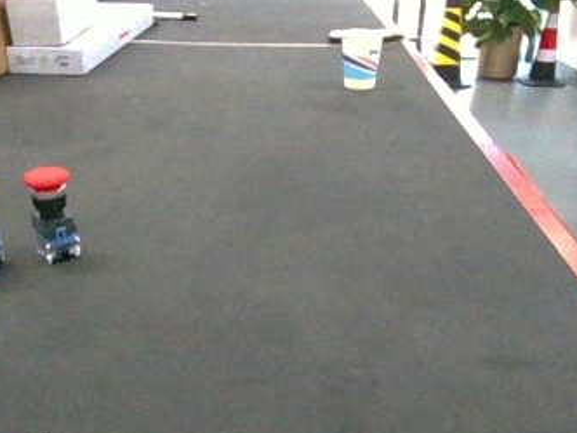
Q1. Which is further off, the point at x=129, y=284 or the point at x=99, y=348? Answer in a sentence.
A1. Between the point at x=129, y=284 and the point at x=99, y=348, the object deeper in the scene is the point at x=129, y=284.

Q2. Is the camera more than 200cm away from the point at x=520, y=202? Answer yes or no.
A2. no

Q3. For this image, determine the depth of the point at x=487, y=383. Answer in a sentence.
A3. Along the camera's viewing axis, the point at x=487, y=383 is 47.3cm out.

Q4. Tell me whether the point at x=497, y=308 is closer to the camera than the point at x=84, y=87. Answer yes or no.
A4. yes

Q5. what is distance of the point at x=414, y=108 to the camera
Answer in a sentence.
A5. The camera is separated from the point at x=414, y=108 by 111.9cm.

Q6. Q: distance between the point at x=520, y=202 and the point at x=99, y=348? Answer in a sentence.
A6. The straight-line distance between the point at x=520, y=202 and the point at x=99, y=348 is 50.6cm.

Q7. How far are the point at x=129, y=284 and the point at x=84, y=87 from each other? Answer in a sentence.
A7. The distance from the point at x=129, y=284 to the point at x=84, y=87 is 69.6cm.

